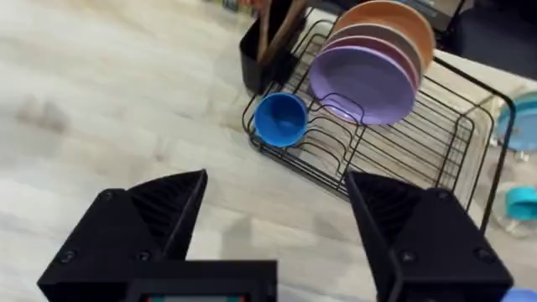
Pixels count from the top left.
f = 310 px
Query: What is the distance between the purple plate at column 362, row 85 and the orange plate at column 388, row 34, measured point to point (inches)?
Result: 3.5
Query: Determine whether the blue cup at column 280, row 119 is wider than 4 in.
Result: No.
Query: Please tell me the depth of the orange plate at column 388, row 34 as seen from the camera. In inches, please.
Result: 17.8
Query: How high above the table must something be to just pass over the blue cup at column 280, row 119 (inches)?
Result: 4.9
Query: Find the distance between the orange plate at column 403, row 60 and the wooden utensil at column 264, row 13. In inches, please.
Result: 8.5
